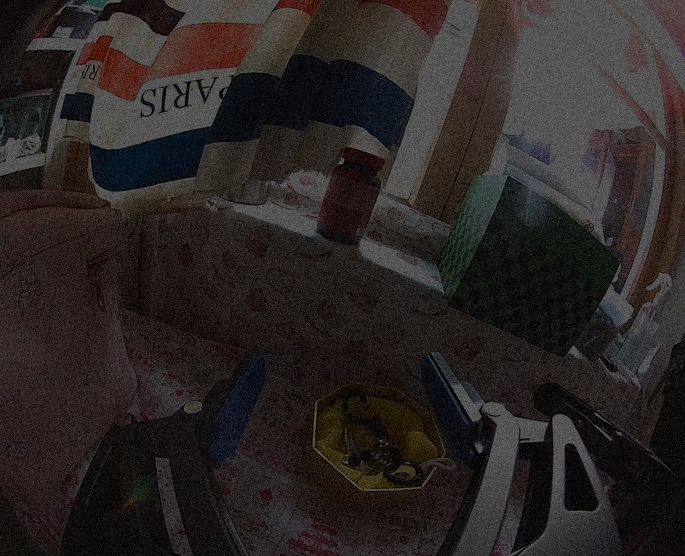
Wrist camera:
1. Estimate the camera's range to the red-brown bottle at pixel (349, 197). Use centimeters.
26.2 cm
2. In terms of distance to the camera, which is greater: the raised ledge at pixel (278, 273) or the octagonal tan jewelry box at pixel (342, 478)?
The raised ledge
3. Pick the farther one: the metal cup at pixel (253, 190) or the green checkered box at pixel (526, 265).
The metal cup
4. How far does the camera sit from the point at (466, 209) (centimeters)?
27.6 cm
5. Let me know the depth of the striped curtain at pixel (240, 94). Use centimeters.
16.4 cm
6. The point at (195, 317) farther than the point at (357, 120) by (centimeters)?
13.1 cm
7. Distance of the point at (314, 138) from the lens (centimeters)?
20.8 cm
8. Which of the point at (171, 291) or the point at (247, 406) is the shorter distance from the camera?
The point at (247, 406)
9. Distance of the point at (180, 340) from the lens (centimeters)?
27.6 cm
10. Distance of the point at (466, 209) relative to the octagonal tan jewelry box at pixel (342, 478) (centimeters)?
29.9 cm
